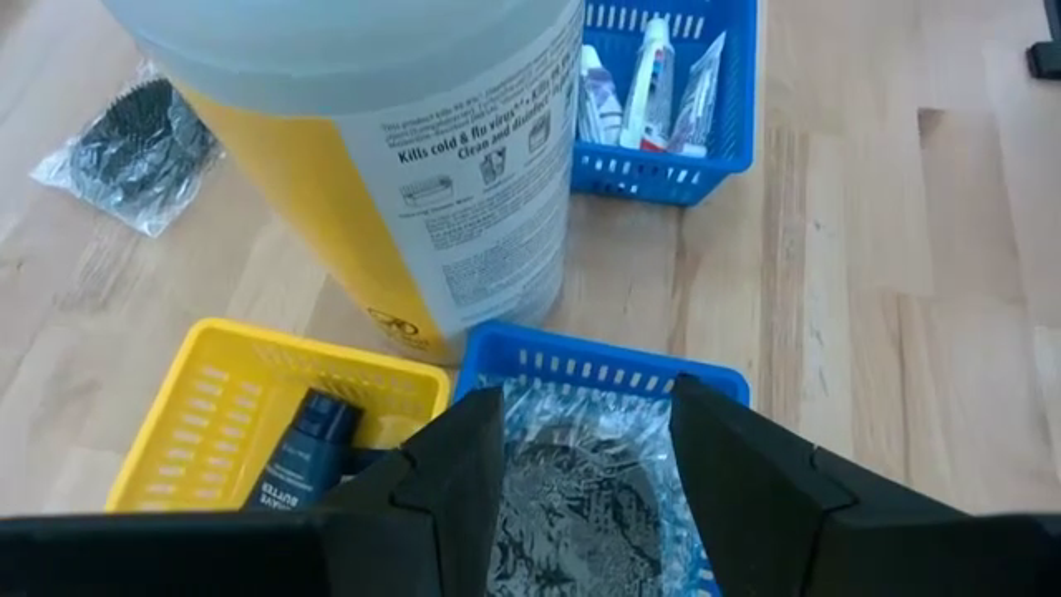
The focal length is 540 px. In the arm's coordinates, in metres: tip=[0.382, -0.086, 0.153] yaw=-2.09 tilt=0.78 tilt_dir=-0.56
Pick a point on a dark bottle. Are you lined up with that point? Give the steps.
Dark bottle: pixel (307, 448)
Spot straight below the gripper: (548, 478)
Offset right in the picture ≈ -0.104 m
Offset up in the picture ≈ 0.011 m
Picture right, in the arm's axes = (cos(yaw), sin(yaw)) = (cos(-2.09), sin(-2.09)) = (-0.496, -0.868)
Picture up, in the arm's axes = (-sin(yaw), cos(yaw)) = (0.868, -0.496)
Move = offset right × picture right + offset up × picture up = -0.104 × (-0.496, -0.868) + 0.011 × (0.868, -0.496) = (0.061, 0.085) m
Goal = tip + move = (0.382, -0.086) + (0.061, 0.085) = (0.443, -0.001) m
Distance to move = √(0.061² + 0.085²) = 0.105 m
Lined up (within 0.02 m)? 0.105 ≥ 0.02, so no
